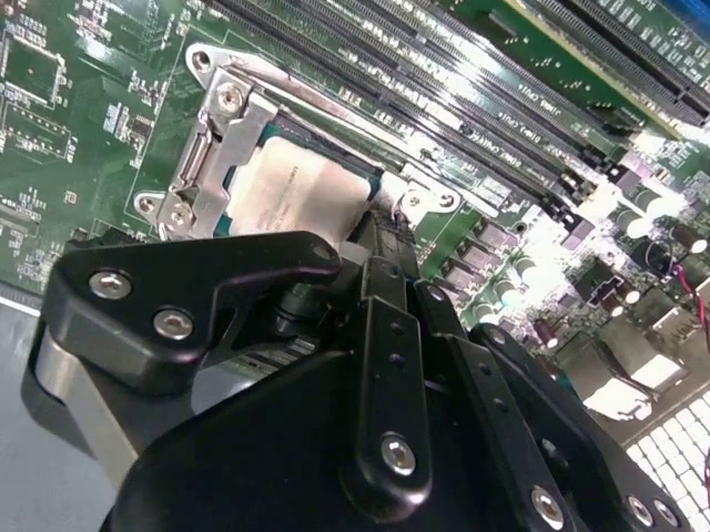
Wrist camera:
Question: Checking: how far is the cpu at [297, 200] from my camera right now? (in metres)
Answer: Roughly 0.153 m from the viewpoint.

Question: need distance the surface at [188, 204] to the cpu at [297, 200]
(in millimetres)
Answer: About 39 mm.

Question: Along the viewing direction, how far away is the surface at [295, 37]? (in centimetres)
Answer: Around 13.1 cm.

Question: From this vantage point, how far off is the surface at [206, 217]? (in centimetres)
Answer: Roughly 15.6 cm from the viewpoint.

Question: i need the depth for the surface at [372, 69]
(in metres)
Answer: 0.136 m.

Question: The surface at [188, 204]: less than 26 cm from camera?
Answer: Yes.

